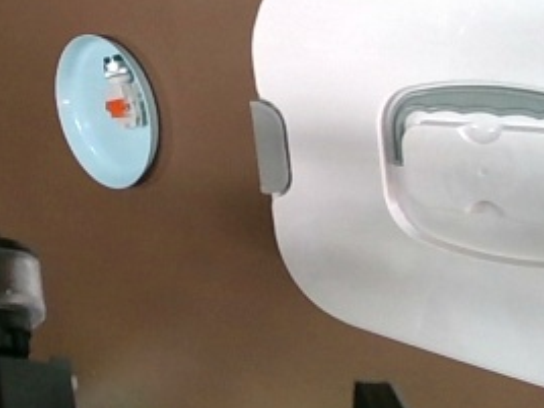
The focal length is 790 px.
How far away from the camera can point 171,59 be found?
0.82 meters

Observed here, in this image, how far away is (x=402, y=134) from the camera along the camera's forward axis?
46.2cm

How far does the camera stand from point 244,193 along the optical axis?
80.3 centimetres

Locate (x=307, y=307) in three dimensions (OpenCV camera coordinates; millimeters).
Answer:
(32, 99, 791)

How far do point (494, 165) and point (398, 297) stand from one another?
11.4cm

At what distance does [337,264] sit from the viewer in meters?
0.53

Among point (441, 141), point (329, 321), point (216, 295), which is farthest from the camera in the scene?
point (216, 295)

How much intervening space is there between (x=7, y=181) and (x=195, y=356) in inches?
16.98

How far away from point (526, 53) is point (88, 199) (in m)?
0.72

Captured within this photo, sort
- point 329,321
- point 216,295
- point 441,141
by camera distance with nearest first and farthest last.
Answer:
point 441,141, point 329,321, point 216,295

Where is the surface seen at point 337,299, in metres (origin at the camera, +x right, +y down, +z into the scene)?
(0.042, 0.061, 0.537)

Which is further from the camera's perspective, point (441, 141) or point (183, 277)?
point (183, 277)

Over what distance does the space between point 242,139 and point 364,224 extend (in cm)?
30.1

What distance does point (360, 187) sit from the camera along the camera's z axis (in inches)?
19.50

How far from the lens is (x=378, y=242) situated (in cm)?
49.9

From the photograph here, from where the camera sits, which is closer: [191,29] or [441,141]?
[441,141]

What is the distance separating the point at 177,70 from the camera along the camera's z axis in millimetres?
814

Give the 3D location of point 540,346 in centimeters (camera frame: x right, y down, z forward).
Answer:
(14.1, 7.4, 44.7)

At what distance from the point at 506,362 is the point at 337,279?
115mm

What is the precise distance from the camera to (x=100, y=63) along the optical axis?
2.893ft

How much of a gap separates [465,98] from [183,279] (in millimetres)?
555

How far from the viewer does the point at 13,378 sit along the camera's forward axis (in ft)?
0.58
